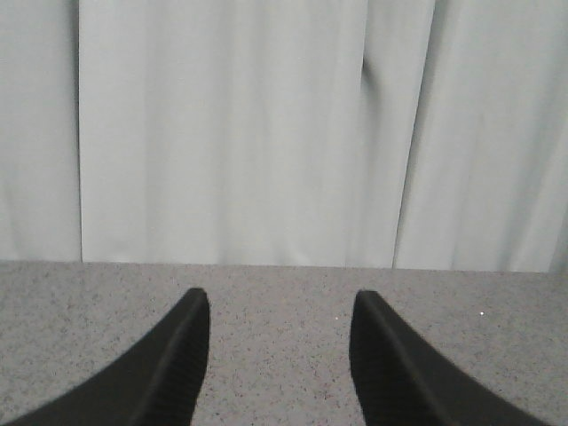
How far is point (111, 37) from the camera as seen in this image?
476 mm

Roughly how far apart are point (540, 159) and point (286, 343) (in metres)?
0.45

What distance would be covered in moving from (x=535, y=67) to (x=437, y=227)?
25.2cm

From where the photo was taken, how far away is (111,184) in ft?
1.78

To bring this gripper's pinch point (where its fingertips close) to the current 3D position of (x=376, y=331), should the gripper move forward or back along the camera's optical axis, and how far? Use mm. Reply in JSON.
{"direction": "back", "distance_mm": 22}

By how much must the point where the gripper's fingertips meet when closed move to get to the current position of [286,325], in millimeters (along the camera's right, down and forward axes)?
(2, 117, 390)

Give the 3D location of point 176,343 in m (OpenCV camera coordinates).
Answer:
(-0.020, 0.028, 0.082)

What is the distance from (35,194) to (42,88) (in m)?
0.13

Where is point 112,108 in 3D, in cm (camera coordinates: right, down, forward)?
(-19.7, -9.9, 50.5)

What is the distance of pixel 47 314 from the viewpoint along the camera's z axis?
48.4 centimetres

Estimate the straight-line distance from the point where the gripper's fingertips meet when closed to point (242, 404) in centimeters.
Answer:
32.2

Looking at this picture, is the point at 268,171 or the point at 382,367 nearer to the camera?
the point at 382,367

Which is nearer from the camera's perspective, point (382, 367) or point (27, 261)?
point (382, 367)

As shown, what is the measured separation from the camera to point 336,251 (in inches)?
25.16

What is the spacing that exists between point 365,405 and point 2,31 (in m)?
0.53

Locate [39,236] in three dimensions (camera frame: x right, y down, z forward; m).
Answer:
(-0.314, 0.053, 0.565)

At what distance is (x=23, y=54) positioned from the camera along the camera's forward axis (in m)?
0.48

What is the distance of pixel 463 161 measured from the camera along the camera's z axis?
607mm

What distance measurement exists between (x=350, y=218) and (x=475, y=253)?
0.22 metres

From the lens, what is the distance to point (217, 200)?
0.59 metres

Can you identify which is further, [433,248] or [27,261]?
[433,248]

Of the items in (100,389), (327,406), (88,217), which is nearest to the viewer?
(100,389)

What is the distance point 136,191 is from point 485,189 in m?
0.49

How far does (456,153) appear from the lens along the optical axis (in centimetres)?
59.9

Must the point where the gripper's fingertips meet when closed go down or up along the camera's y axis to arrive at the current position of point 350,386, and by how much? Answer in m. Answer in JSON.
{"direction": "down", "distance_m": 0.153}

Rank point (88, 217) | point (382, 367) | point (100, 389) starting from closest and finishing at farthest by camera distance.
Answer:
point (100, 389) < point (382, 367) < point (88, 217)

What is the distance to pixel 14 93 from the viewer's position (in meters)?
0.49
